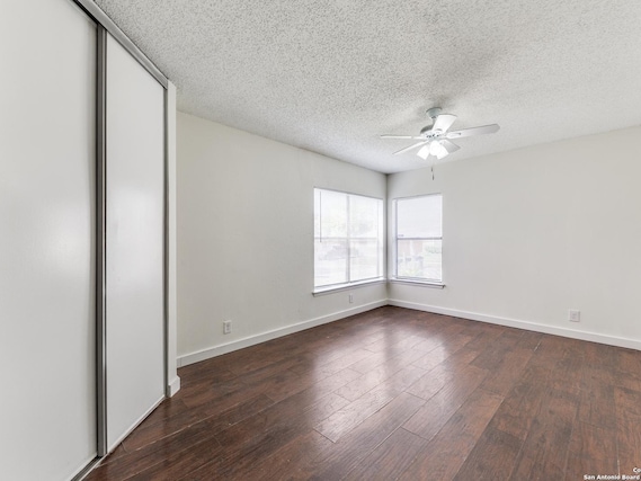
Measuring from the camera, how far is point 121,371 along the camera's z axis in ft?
5.68

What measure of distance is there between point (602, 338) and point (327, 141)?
158 inches

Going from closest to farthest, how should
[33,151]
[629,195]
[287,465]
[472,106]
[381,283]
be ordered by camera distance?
[33,151], [287,465], [472,106], [629,195], [381,283]

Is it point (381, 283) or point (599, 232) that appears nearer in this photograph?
point (599, 232)

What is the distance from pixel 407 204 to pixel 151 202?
4190mm

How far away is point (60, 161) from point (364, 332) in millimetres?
3428

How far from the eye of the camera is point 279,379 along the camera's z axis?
2506 millimetres

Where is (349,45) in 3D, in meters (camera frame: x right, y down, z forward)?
(0.19, -1.26, 1.83)

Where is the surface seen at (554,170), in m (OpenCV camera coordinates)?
(2.97, -0.89, 3.60)

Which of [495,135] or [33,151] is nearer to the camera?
[33,151]

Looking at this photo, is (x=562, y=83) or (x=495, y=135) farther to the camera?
(x=495, y=135)

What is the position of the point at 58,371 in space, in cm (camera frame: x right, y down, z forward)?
(-127, 63, 136)

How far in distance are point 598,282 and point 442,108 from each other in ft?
9.26

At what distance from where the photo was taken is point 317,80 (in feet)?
7.32

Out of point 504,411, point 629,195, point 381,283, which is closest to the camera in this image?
point 504,411

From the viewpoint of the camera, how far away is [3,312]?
114 centimetres

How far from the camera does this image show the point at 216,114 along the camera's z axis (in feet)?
9.31

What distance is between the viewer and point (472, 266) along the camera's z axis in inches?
169

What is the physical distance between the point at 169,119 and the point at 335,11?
1500 mm

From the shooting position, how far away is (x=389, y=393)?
7.43 feet

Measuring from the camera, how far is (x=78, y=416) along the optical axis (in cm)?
148

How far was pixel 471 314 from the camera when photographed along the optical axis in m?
4.29

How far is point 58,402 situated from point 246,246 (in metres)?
2.10
